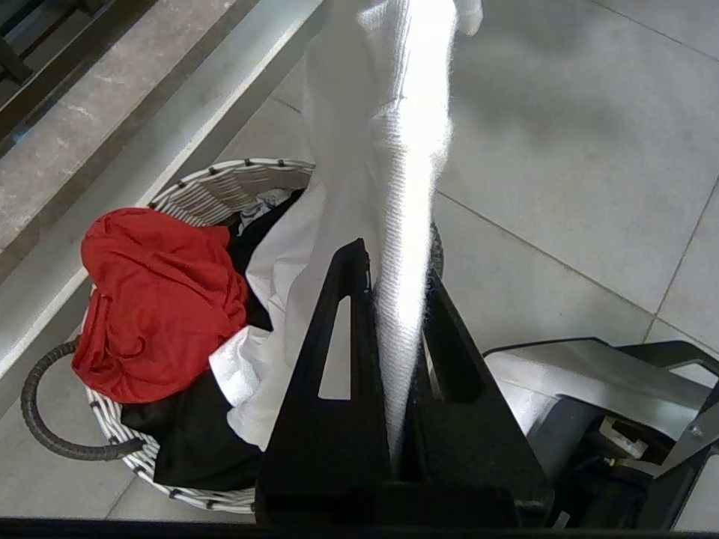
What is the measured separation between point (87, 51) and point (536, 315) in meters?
0.805

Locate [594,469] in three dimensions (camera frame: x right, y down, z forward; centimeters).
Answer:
(26.3, 22.4, 55.4)

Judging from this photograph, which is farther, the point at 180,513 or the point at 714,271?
the point at 714,271

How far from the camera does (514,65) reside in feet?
3.379

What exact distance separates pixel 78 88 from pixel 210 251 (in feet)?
1.141

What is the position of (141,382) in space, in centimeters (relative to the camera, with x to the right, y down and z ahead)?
(-22.7, 11.7, 49.4)

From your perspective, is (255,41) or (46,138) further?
(255,41)

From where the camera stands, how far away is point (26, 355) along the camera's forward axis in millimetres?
735

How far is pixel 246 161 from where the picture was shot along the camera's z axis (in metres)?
0.552

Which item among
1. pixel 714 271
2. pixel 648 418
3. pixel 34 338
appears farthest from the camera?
pixel 714 271

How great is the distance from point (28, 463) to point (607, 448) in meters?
0.838

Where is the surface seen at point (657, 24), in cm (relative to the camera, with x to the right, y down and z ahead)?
(64.4, -53.1, 108.7)

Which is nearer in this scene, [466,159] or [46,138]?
[46,138]

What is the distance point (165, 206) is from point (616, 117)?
901 mm

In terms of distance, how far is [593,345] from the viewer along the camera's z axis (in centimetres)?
63.1

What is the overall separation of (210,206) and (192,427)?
270mm

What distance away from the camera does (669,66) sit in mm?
1053

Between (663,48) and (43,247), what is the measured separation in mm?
1243

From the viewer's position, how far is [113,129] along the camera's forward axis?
2.059 feet

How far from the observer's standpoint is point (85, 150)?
615mm

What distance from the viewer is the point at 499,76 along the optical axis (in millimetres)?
1020

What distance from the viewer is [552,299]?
0.884 metres

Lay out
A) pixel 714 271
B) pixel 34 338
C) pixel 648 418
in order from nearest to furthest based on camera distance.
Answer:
pixel 648 418 → pixel 34 338 → pixel 714 271
